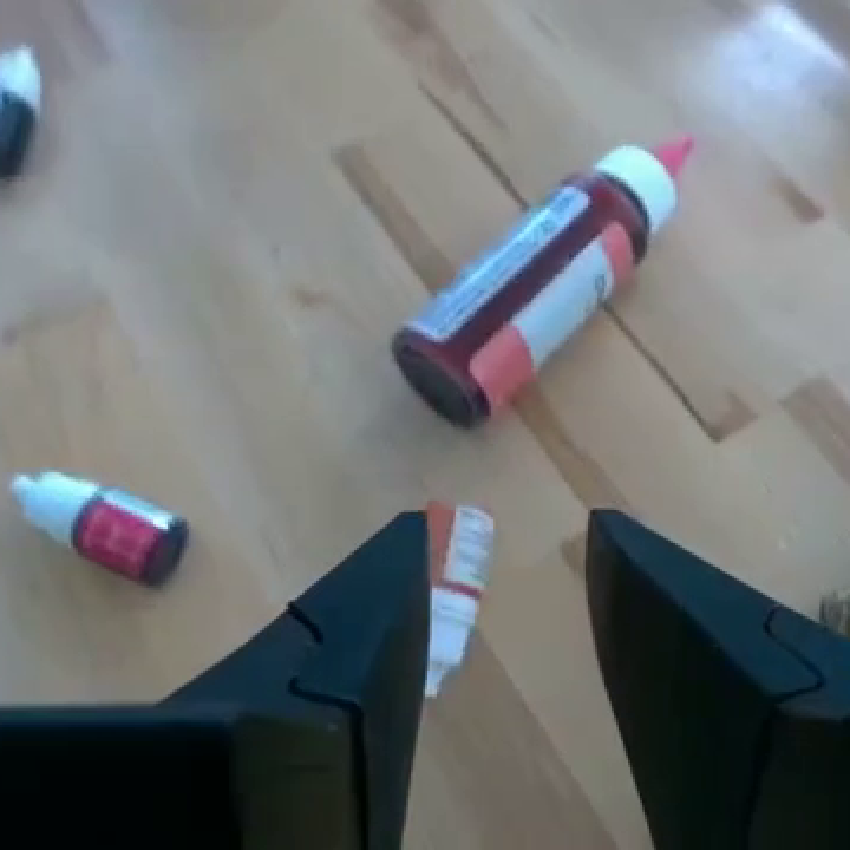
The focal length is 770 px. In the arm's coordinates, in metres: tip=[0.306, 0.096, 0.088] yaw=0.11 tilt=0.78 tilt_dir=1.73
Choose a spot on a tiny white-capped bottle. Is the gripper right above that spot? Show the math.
Tiny white-capped bottle: at (454, 579)
Spot straight below the gripper: (509, 646)
Offset right in the picture ~ -0.013 m
Offset up in the picture ~ 0.015 m
Picture right, in the arm's axes = (cos(yaw), sin(yaw)) = (cos(0.11), sin(0.11)) = (0.994, 0.110)
Picture up, in the arm's axes = (-sin(yaw), cos(yaw)) = (-0.110, 0.994)
Move = offset right * picture right + offset up * picture up = -0.013 * (0.994, 0.110) + 0.015 * (-0.110, 0.994) = (-0.015, 0.013) m
Target = tip + move = (0.306, 0.096) + (-0.015, 0.013) = (0.291, 0.109) m
Length of the move = sqrt((-0.015)**2 + 0.013**2) = 0.01985 m
Lined up (within 0.02 m)? 0.01985 < 0.02, so yes
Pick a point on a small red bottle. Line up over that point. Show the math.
Small red bottle: at (107, 530)
Spot straight below the gripper: (509, 646)
Offset right in the picture ~ -0.101 m
Offset up in the picture ~ 0.025 m
Picture right, in the arm's axes = (cos(yaw), sin(yaw)) = (cos(0.11), sin(0.11)) = (0.994, 0.110)
Picture up, in the arm's axes = (-sin(yaw), cos(yaw)) = (-0.110, 0.994)
Move = offset right * picture right + offset up * picture up = -0.101 * (0.994, 0.110) + 0.025 * (-0.110, 0.994) = (-0.103, 0.014) m
Target = tip + move = (0.306, 0.096) + (-0.103, 0.014) = (0.203, 0.110) m
Length of the move = sqrt((-0.103)**2 + 0.014**2) = 0.104 m
Lined up before the move (within 0.02 m)? 0.104 >= 0.02, so no
